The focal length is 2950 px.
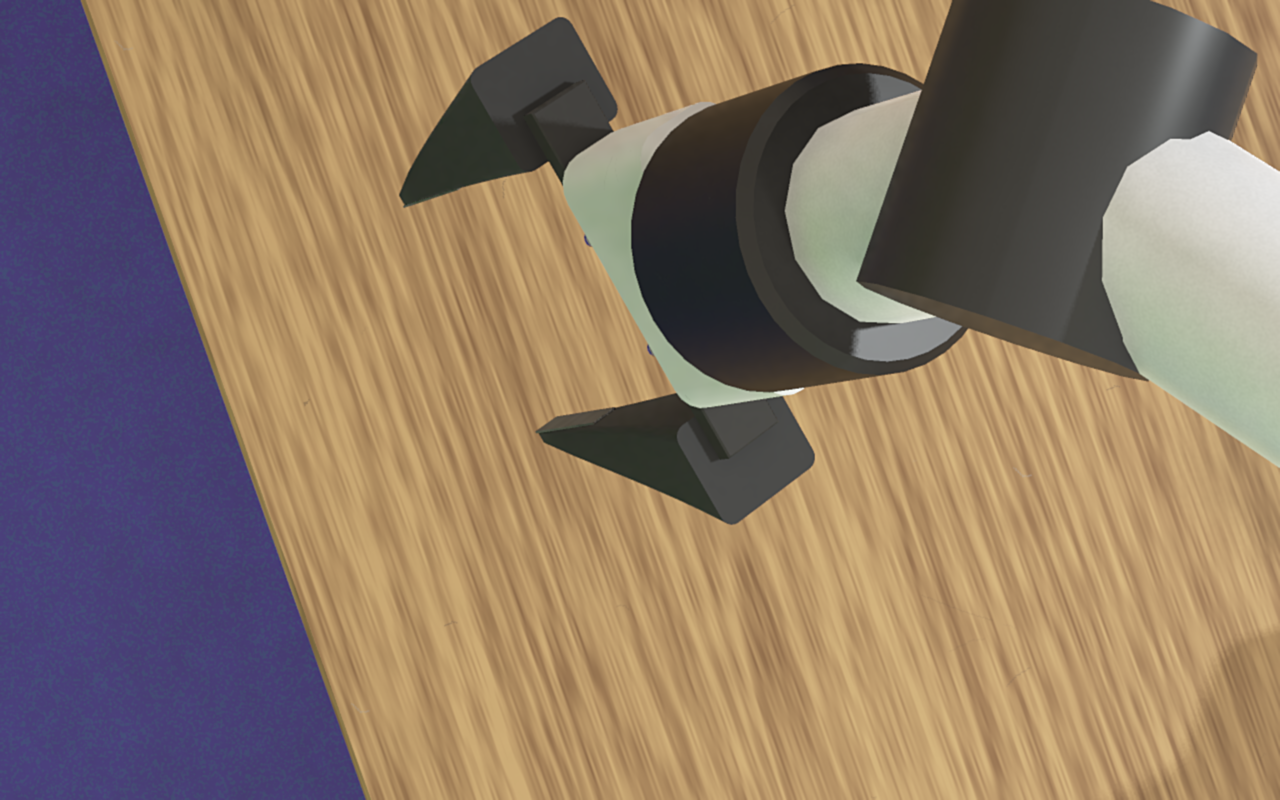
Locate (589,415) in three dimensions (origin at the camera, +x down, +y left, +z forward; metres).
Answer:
(0.005, 0.015, 0.871)

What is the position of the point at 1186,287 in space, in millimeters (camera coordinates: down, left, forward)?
(-23, -110, 595)

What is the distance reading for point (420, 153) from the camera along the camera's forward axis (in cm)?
84.4

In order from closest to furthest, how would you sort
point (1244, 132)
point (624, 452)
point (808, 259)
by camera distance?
point (808, 259) < point (624, 452) < point (1244, 132)

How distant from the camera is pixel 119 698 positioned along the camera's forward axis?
5.606 feet

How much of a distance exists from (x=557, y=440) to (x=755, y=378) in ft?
0.56

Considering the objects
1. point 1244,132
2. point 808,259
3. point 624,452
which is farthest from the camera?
point 1244,132

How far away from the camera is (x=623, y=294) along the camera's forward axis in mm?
778

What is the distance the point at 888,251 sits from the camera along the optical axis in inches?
24.44

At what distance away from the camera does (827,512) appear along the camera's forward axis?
39.13 inches

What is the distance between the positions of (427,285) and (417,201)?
12.8 centimetres

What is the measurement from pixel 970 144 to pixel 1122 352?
0.05m

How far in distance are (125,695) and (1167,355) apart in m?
1.19

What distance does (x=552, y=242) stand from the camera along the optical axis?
0.99 m

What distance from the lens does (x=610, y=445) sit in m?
0.85

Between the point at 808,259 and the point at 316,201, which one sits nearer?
the point at 808,259

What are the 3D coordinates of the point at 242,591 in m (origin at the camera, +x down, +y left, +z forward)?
(0.111, 0.230, 1.708)

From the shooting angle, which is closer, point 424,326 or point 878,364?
point 878,364

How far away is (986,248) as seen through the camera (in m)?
0.60

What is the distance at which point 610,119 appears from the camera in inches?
31.25

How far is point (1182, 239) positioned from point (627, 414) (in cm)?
27.7

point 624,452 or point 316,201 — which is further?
point 316,201

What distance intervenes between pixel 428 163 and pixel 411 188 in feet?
0.07
